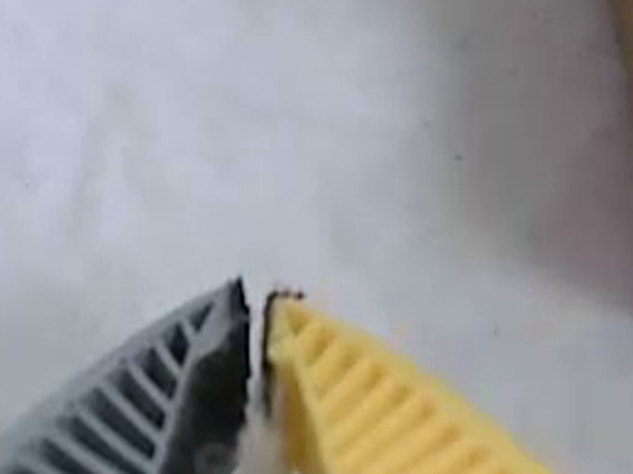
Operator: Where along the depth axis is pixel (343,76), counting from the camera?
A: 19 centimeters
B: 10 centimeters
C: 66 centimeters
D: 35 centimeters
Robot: A
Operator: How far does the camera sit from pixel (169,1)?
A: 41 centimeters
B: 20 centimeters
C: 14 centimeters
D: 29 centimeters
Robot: B
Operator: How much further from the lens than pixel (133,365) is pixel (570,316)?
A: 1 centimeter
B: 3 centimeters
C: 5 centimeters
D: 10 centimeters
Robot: C
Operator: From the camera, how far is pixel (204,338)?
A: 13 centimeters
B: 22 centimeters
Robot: A
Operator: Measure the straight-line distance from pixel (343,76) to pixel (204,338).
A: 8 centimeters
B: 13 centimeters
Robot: A
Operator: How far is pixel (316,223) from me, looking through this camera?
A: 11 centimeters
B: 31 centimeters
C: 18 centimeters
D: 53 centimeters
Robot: C
